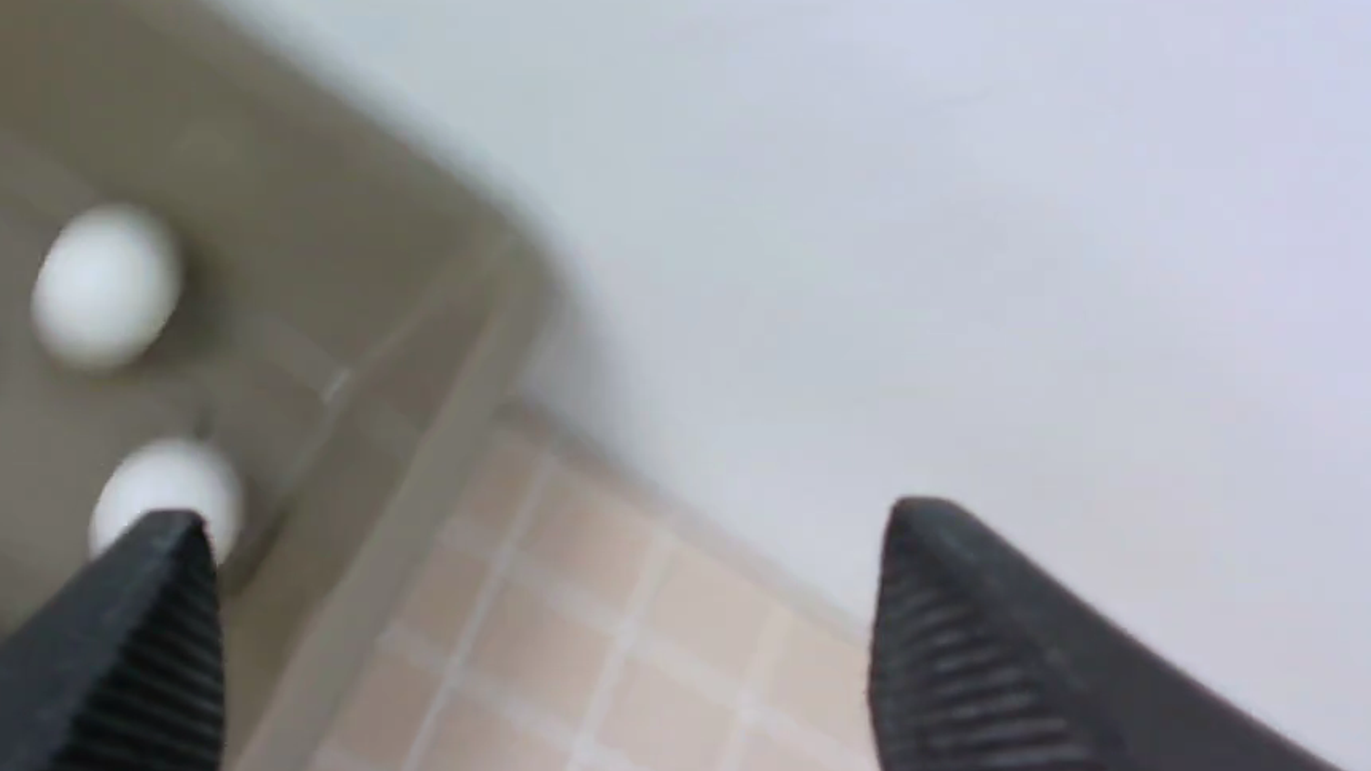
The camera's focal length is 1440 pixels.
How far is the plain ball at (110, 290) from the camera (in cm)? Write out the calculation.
Physical size ≈ 3.9 cm
Edge pixels: (45, 258), (166, 318)
Size in the image = √((166 - 45)² + (318 - 258)²) = 135 px
Distance from the camera = focal length · physical size / size in the image = 1440 · 3.9 / 135 = 41.6 cm
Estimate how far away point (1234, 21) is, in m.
0.286
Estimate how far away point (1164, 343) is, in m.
0.356
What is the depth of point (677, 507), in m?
0.507
